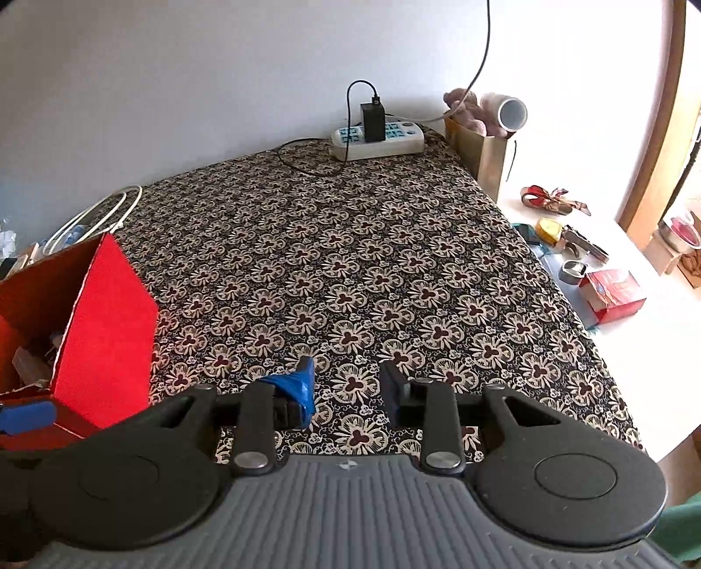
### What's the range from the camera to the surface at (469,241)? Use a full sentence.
The surface at (469,241) appears at a camera distance of 39.7 cm.

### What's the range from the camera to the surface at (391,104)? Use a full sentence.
The surface at (391,104) appears at a camera distance of 61.8 cm.

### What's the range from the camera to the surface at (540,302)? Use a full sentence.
The surface at (540,302) appears at a camera distance of 32.2 cm.

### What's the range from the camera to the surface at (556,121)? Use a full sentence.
The surface at (556,121) appears at a camera distance of 67.3 cm.

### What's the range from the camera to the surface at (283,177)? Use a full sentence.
The surface at (283,177) appears at a camera distance of 54.2 cm.

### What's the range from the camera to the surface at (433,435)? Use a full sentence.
The surface at (433,435) appears at a camera distance of 6.5 cm.

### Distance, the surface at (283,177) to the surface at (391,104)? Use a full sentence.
The segment joining the surface at (283,177) and the surface at (391,104) has a length of 29.3 cm.

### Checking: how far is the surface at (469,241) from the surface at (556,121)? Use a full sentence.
The estimated distance from the surface at (556,121) to the surface at (469,241) is 62.8 cm.

